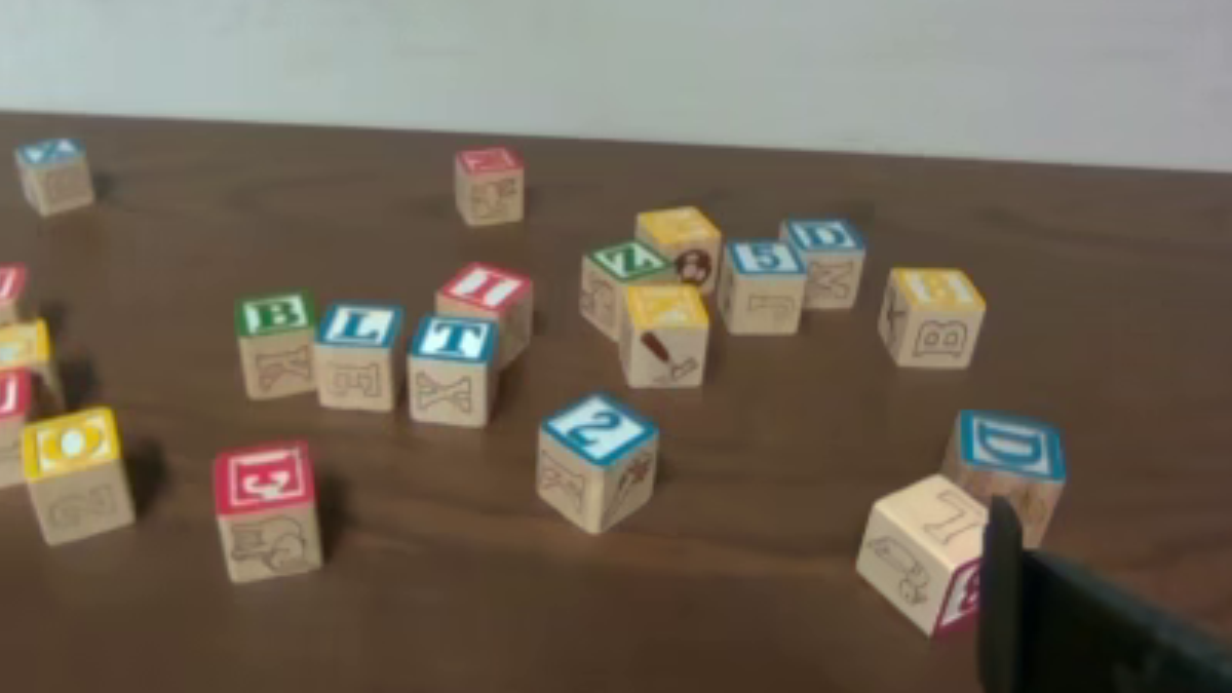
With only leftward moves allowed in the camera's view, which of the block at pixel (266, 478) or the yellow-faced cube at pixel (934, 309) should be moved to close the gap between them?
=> The yellow-faced cube.
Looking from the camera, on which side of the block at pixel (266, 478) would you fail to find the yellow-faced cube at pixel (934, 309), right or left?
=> Left.
